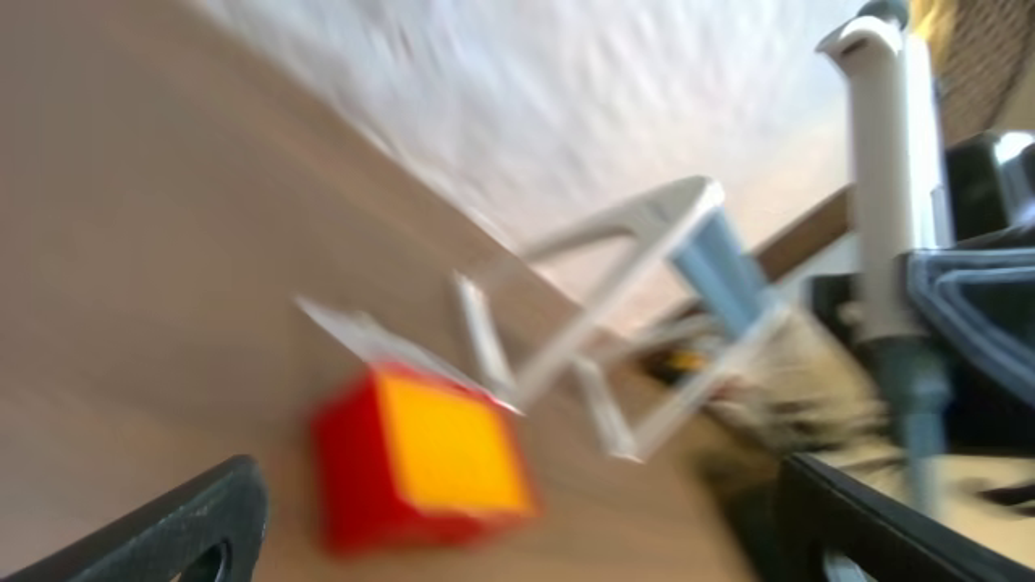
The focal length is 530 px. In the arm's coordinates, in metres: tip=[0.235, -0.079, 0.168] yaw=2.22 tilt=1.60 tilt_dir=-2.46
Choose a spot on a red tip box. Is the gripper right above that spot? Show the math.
Red tip box: at (426, 459)
Going straight down, the gripper lands: below the picture
Offset right in the picture ≈ 0.064 m
Offset up in the picture ≈ 0.142 m
Picture right, in the arm's axes = (cos(yaw), sin(yaw)) = (cos(2.22), sin(2.22)) = (-0.605, 0.797)
Picture up, in the arm's axes = (-sin(yaw), cos(yaw)) = (-0.797, -0.605)
Move = offset right × picture right + offset up × picture up = 0.064 × (-0.605, 0.797) + 0.142 × (-0.797, -0.605) = (-0.152, -0.035) m
Target = tip + move = (0.235, -0.079) + (-0.152, -0.035) = (0.083, -0.114) m
Distance to move = √((-0.152)² + (-0.035)²) = 0.156 m
Lined up (within 0.02 m)? 0.156 ≥ 0.02, so no
